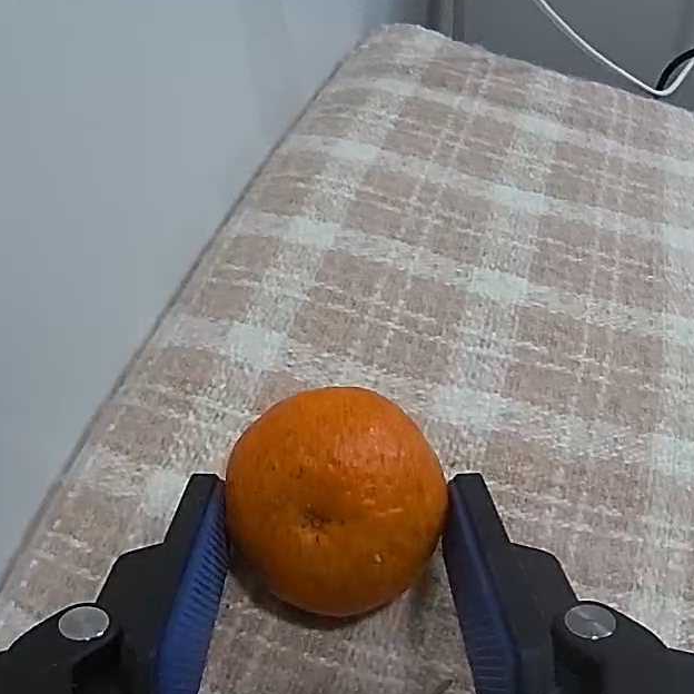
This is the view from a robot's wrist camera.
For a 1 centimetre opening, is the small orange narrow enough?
Nope.
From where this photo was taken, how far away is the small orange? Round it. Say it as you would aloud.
Ten centimetres.
